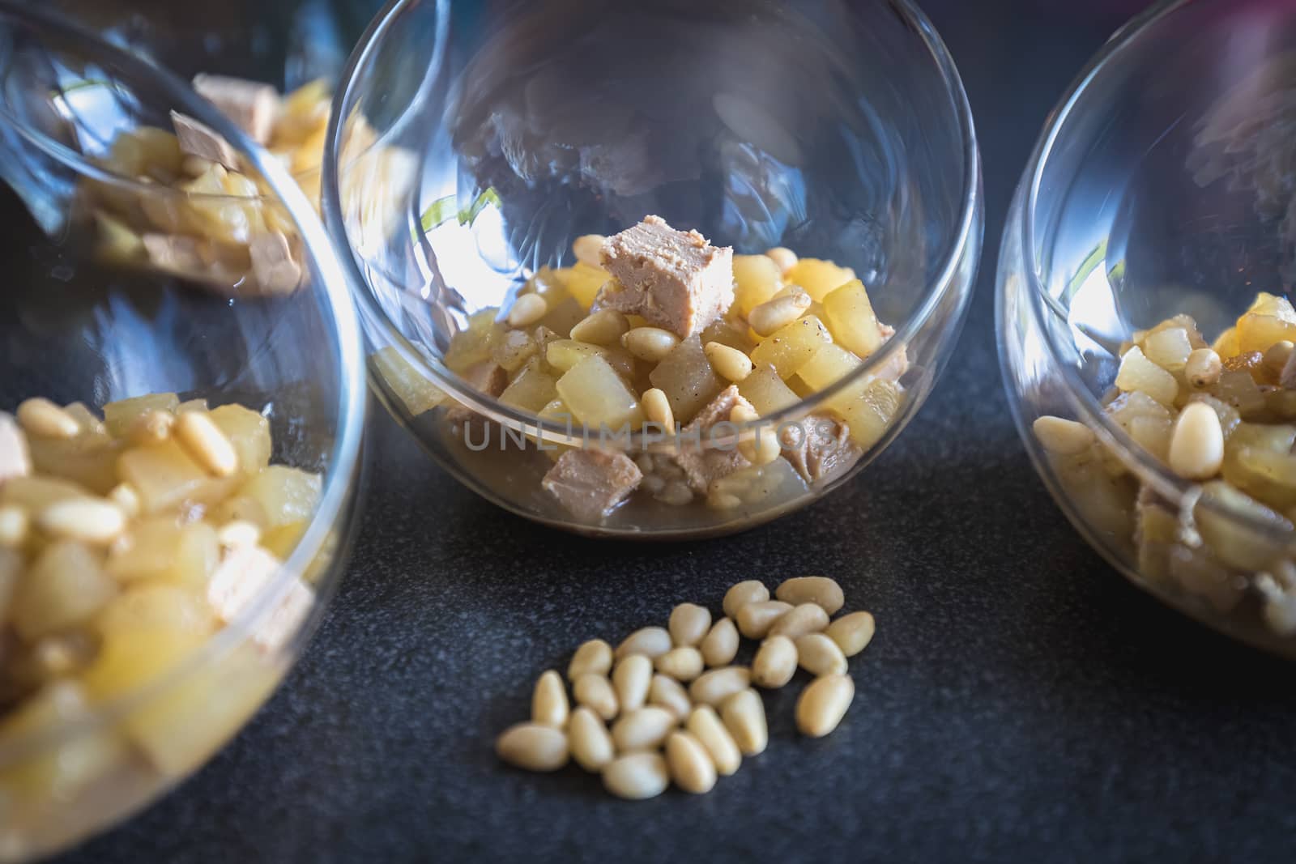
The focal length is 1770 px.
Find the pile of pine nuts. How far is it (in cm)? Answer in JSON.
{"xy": [708, 699], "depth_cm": 28.1}
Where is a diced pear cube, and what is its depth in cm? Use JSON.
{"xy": [61, 591], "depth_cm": 24.0}
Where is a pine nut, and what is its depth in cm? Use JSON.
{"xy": [83, 520], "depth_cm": 24.6}
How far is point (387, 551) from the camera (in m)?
0.31
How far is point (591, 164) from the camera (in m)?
0.35
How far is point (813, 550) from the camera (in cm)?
31.2
